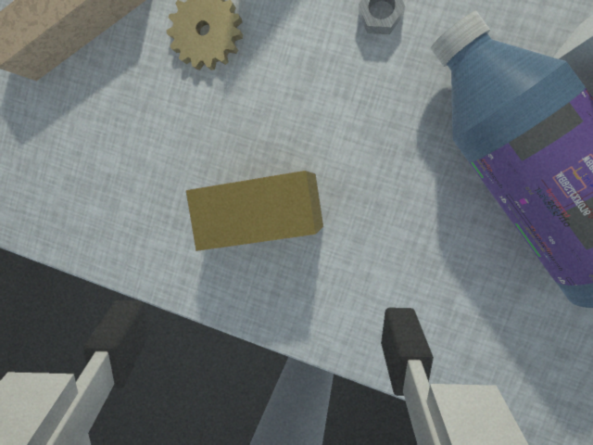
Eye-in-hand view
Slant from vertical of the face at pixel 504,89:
55°
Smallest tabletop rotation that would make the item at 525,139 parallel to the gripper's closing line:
53°
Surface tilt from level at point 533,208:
52°
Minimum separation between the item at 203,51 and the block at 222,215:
84 millimetres
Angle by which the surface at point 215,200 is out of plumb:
90°
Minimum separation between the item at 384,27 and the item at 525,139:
32 millimetres
